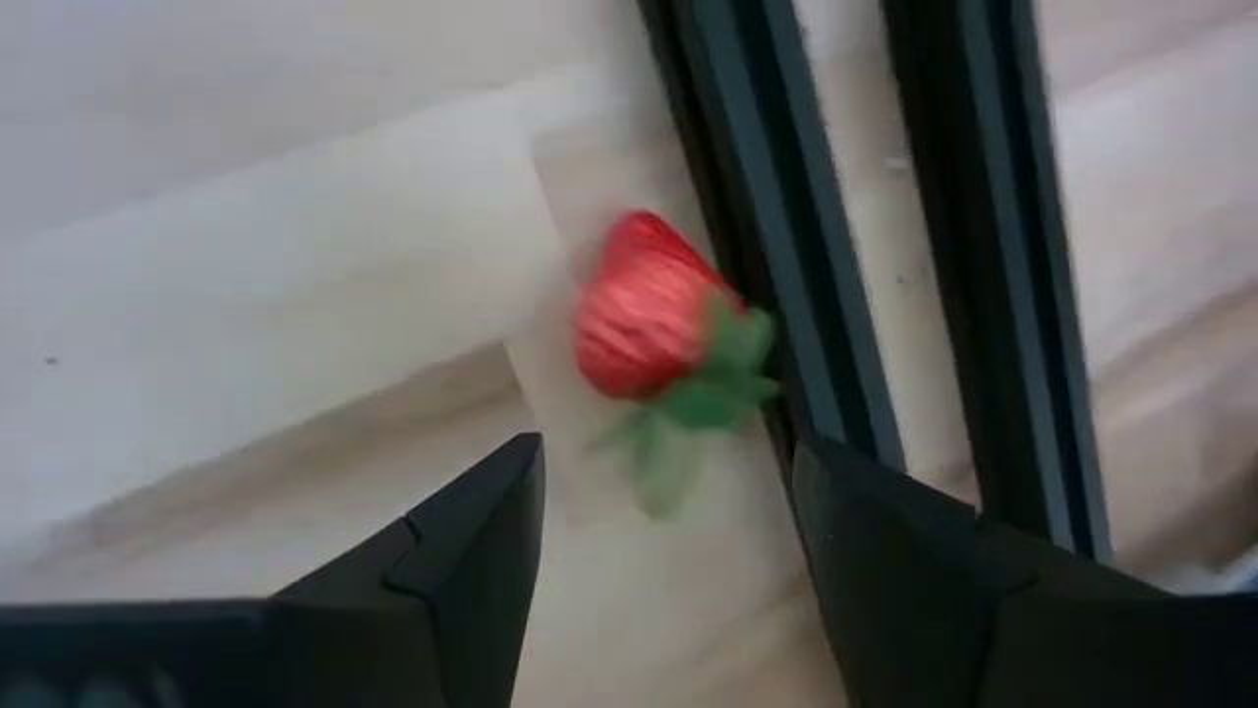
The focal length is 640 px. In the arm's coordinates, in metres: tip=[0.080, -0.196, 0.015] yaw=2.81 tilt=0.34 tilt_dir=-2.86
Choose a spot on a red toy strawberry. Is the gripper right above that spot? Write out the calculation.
Red toy strawberry: at (675, 343)
Where the gripper would land: (641, 420)
Error right in the picture ≈ 0.001 m
Error up in the picture ≈ 0.018 m
Picture right, in the arm's axes = (cos(yaw), sin(yaw)) = (cos(2.81), sin(2.81)) = (-0.946, 0.326)
Picture up, in the arm's axes = (-sin(yaw), cos(yaw)) = (-0.326, -0.946)
Move = error right · picture right + error up · picture up = 0.001 · (-0.946, 0.326) + 0.018 · (-0.326, -0.946) = (-0.007, -0.017) m
Goal = tip + move = (0.080, -0.196) + (-0.007, -0.017) = (0.073, -0.213) m
Distance to move = √((-0.007)² + (-0.017)²) = 0.018 m
Lined up (within 0.02 m)? 0.018 < 0.02, so yes
